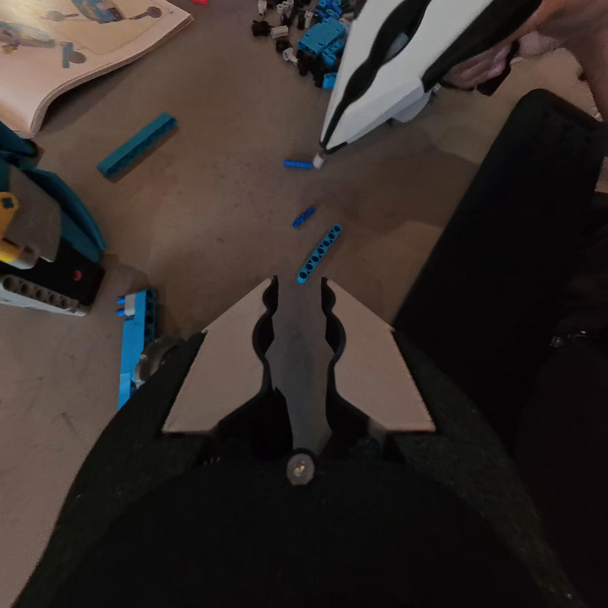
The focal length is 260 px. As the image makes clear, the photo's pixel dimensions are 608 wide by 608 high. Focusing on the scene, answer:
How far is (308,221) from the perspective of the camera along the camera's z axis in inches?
8.06

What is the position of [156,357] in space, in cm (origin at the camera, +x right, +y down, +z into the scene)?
(-7.5, 2.7, 13.0)

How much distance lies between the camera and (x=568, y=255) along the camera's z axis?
0.21m

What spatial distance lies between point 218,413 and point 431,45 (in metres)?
0.20

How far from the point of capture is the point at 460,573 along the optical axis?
0.04 meters

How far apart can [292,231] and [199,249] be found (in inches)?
2.75

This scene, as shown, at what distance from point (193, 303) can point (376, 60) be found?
192mm

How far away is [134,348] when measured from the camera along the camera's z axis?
14.8 cm

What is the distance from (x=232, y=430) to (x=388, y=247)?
0.19 meters

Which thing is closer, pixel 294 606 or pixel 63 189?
pixel 294 606

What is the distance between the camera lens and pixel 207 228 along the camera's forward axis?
0.19m

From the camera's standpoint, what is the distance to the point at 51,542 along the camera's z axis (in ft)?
0.15

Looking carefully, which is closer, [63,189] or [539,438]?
[63,189]

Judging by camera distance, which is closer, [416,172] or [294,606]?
[294,606]

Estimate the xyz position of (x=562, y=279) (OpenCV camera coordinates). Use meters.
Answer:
(0.204, -0.019, 0.202)

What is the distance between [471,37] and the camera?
125 millimetres

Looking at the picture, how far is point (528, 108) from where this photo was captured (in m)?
0.26

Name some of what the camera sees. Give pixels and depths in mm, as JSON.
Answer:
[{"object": "small blue pin", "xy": [297, 163], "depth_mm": 212}, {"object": "light blue holed beam", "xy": [319, 253], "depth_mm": 195}]
